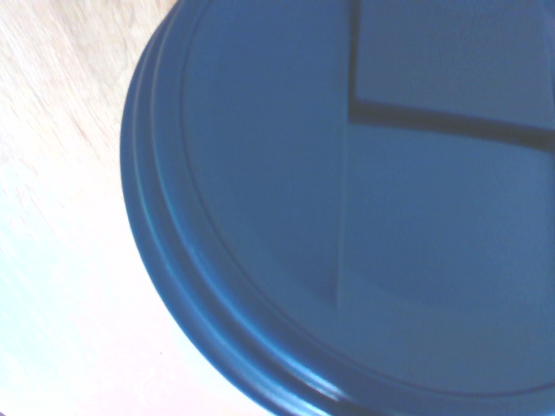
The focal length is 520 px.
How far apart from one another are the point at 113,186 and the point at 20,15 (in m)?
0.128

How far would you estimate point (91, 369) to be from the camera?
0.486 metres

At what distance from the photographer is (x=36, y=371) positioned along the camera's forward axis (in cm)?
46.1

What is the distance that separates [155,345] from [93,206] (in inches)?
7.09

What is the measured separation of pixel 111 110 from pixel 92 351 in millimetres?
241

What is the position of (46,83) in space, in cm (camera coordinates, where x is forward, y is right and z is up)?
(31.4, -13.7, 7.1)

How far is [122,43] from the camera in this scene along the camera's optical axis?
0.313 m

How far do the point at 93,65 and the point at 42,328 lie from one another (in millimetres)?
236

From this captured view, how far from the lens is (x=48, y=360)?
1.498 feet

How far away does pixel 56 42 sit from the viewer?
0.988 feet

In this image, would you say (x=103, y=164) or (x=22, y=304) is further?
(x=22, y=304)

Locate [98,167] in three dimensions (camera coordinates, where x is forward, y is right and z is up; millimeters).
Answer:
(362, -123, 25)

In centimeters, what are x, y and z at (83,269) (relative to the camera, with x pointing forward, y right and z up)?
(41.4, -15.2, -5.2)

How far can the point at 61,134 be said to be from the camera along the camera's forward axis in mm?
338

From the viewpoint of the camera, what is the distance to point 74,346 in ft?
1.504

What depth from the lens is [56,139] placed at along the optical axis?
33.9 cm

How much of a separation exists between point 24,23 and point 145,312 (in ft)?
0.870

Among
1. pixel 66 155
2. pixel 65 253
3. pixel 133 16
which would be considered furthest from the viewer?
pixel 65 253

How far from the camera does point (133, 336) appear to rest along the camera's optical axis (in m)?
0.482

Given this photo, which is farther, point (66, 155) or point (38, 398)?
point (38, 398)

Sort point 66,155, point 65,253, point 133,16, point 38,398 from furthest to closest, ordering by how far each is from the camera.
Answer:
point 38,398 > point 65,253 > point 66,155 > point 133,16

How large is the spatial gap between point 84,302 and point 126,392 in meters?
0.144
